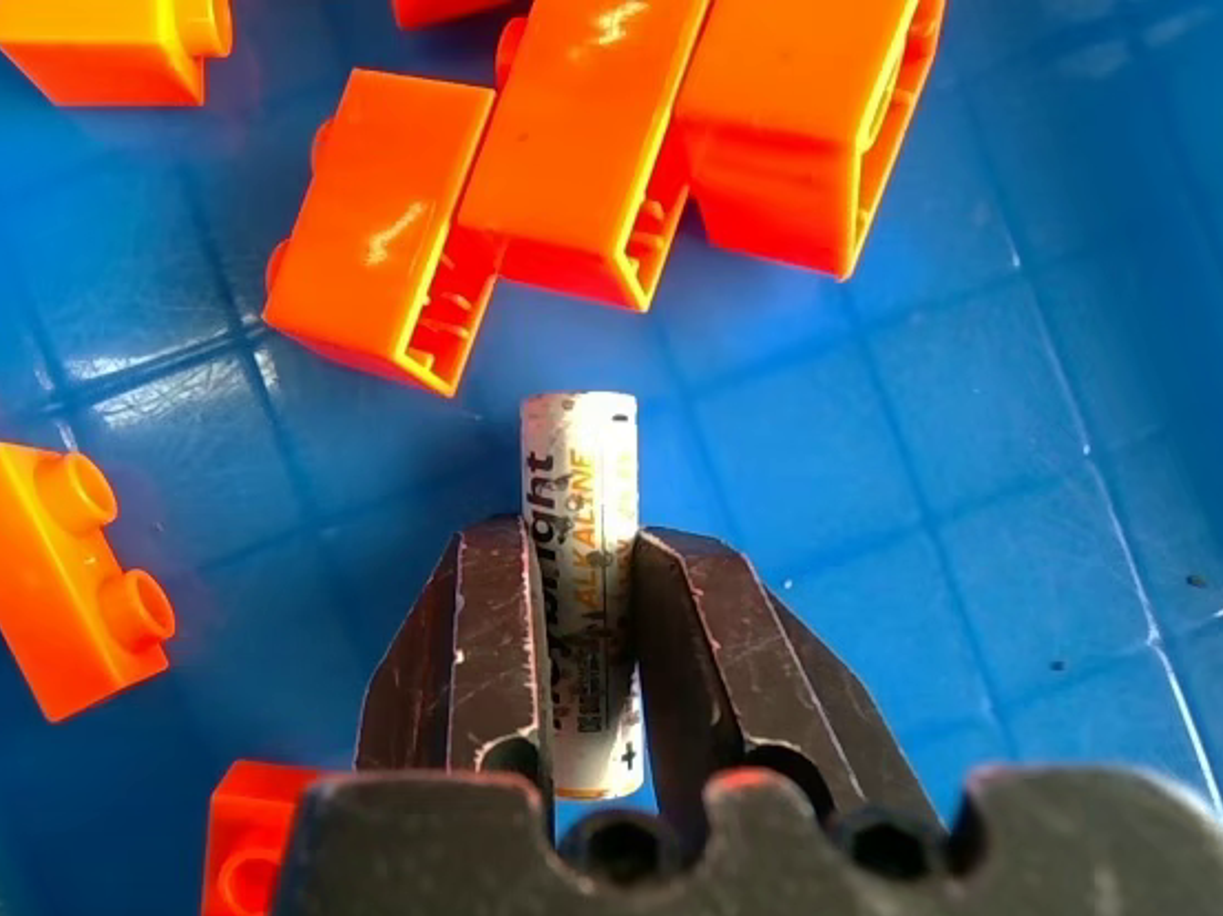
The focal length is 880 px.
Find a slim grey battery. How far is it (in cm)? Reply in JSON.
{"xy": [576, 436], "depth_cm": 9.8}
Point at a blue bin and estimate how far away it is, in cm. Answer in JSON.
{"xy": [967, 448], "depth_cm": 11.4}
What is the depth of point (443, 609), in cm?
8.3
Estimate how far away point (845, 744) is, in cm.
6.6
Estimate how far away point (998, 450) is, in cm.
11.4
